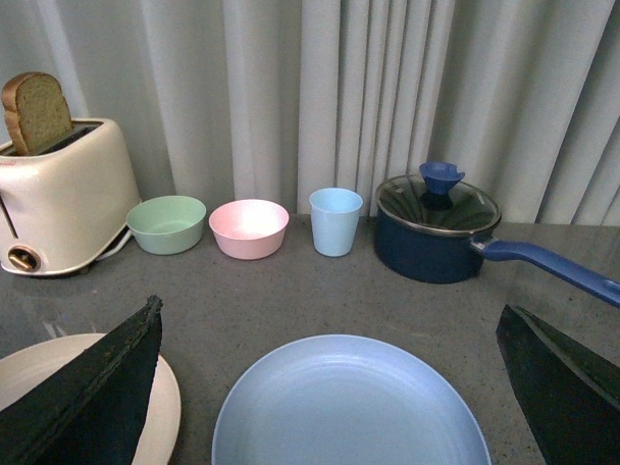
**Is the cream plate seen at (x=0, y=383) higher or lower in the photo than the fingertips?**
lower

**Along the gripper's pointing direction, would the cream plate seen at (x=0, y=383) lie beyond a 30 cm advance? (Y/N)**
N

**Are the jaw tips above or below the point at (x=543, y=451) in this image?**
above

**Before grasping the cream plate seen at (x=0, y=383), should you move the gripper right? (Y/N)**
N

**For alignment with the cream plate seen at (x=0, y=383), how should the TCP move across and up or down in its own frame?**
left 28.5 cm, then down 24.9 cm

